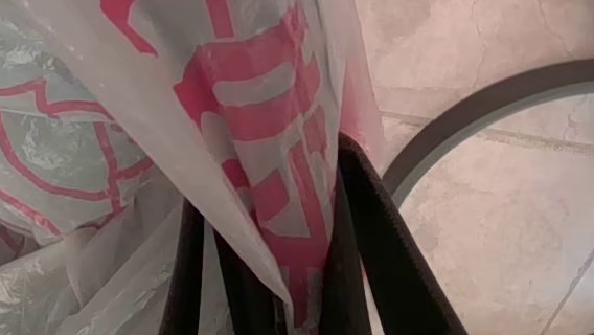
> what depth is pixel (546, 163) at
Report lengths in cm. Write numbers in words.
Forty-three centimetres
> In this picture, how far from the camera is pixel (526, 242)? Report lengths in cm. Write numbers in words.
Forty-six centimetres
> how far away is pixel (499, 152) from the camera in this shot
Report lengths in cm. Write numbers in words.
Forty-two centimetres
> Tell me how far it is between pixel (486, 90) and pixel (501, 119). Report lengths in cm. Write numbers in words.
Two centimetres
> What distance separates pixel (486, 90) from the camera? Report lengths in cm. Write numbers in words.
Thirty-nine centimetres
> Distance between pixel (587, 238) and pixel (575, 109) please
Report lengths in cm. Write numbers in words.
Eleven centimetres
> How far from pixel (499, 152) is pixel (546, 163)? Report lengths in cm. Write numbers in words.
Three centimetres
